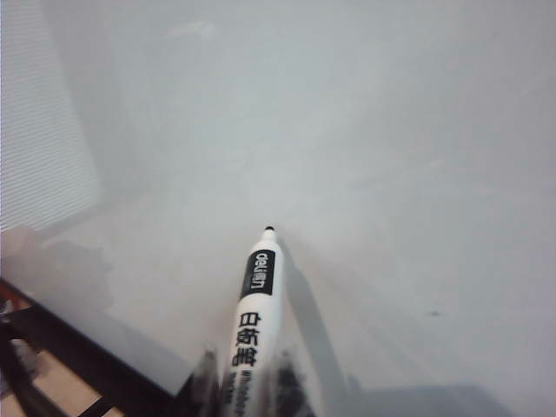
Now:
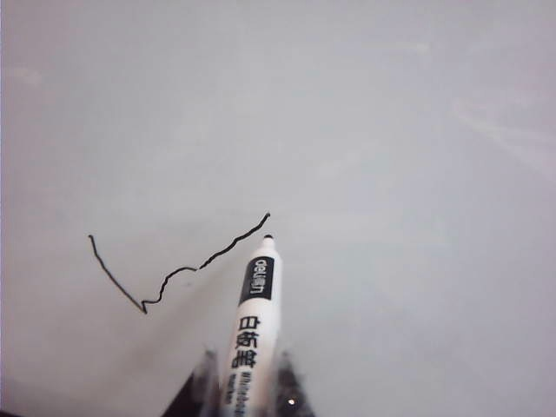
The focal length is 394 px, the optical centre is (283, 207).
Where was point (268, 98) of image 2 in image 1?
out of view
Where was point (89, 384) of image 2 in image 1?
hidden
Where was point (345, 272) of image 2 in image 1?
out of view
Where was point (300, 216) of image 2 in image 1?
out of view
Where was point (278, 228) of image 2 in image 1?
out of view
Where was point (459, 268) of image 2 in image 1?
out of view
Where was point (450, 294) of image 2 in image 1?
out of view
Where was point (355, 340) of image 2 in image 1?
out of view
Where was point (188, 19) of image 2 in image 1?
out of view
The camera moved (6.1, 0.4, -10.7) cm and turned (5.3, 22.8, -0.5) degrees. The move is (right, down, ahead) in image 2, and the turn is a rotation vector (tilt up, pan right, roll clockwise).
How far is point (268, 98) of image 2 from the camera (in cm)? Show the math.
Same point in image 1: out of view, so can't triangulate
Depth ≈ 21.5 cm
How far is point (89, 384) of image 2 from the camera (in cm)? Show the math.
Same point in image 1: hidden, so can't triangulate
Depth ≈ 33.9 cm
